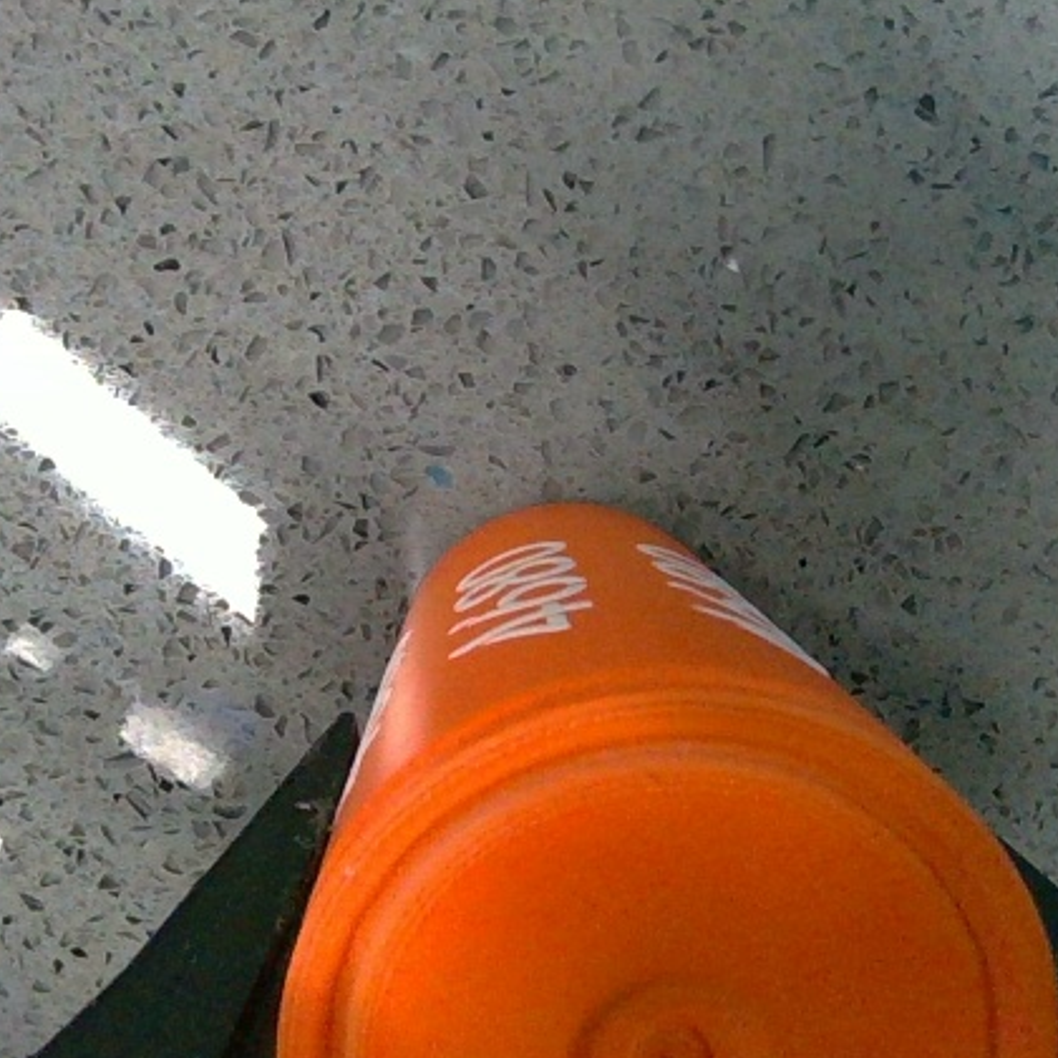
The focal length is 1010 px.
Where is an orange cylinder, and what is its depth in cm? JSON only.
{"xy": [641, 872], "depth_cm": 5.9}
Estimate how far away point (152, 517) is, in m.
0.129
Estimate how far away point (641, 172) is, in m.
0.126
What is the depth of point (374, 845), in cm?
6.1
